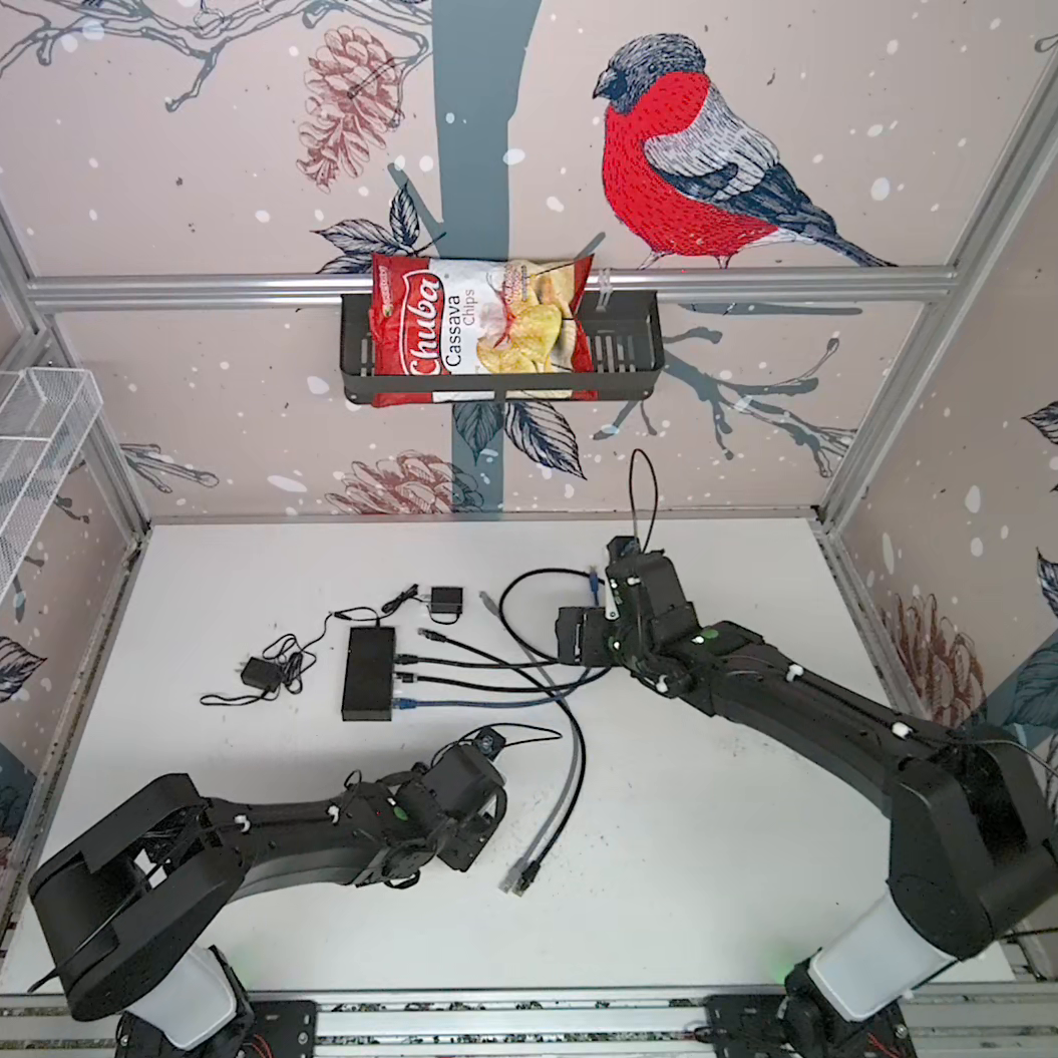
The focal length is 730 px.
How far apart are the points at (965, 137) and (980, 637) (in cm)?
61.1
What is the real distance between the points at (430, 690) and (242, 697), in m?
0.262
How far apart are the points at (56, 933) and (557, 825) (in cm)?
58.8
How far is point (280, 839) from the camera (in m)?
0.517
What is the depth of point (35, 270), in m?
0.951
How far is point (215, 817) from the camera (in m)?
0.487
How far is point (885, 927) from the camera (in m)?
0.544
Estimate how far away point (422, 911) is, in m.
0.839
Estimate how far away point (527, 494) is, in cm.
127.2
